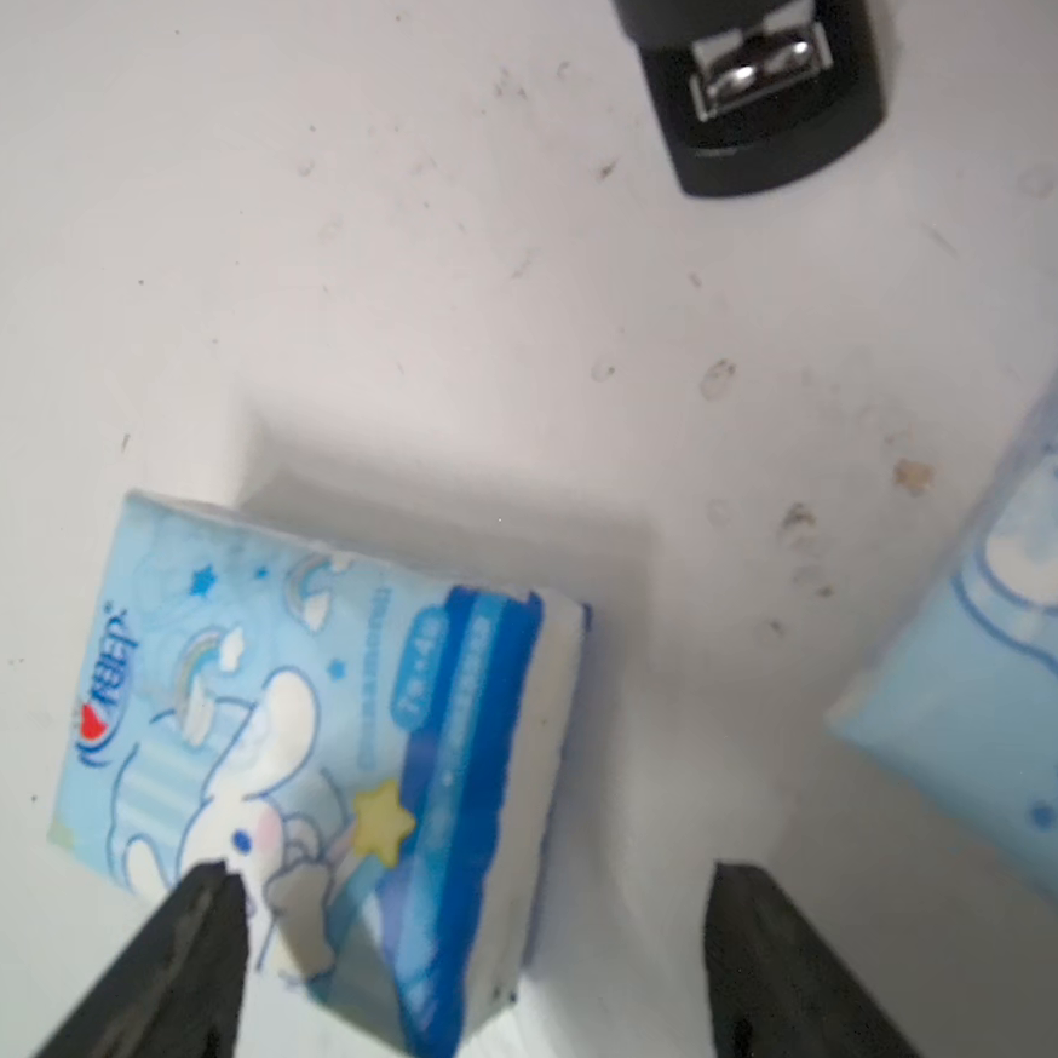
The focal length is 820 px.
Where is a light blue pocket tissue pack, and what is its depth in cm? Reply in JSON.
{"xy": [320, 705], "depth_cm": 10.3}
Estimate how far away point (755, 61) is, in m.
0.108
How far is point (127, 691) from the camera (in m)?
0.118
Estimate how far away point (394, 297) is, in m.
0.140
